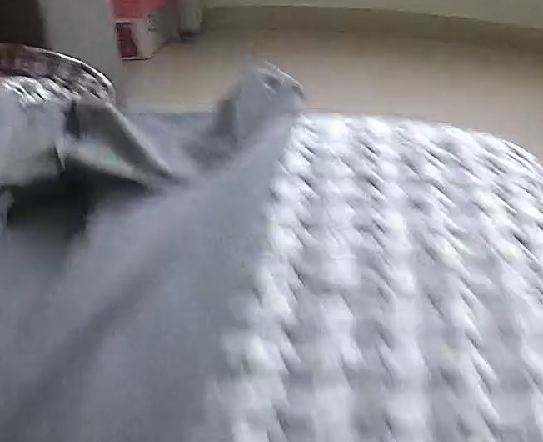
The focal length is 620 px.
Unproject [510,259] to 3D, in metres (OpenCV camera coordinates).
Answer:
(0.145, 0.019, 0.354)

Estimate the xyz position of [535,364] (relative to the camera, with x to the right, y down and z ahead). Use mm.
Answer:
(131, 65, 279)

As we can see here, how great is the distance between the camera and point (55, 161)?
434 mm

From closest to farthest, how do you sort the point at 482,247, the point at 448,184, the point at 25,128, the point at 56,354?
the point at 56,354, the point at 482,247, the point at 448,184, the point at 25,128

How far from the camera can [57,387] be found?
0.916ft

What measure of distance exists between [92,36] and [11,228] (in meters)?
0.537

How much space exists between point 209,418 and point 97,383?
61mm

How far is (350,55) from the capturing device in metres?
1.944

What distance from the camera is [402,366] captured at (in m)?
0.282

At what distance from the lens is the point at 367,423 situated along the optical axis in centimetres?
25.5

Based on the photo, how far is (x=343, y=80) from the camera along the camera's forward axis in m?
1.768

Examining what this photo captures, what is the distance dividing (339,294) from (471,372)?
0.278ft

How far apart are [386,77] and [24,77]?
4.029ft

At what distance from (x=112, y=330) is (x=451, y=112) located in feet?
4.640

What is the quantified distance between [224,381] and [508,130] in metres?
1.377

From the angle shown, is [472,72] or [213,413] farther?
[472,72]

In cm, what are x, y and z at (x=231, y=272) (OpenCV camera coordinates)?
(-2.2, 2.9, 34.9)

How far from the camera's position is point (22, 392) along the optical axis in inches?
10.92

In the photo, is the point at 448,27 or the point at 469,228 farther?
the point at 448,27

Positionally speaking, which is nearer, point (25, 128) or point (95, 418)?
point (95, 418)

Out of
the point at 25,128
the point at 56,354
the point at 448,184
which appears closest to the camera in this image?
the point at 56,354

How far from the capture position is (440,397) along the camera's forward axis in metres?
0.264

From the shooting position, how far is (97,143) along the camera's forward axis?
0.483m
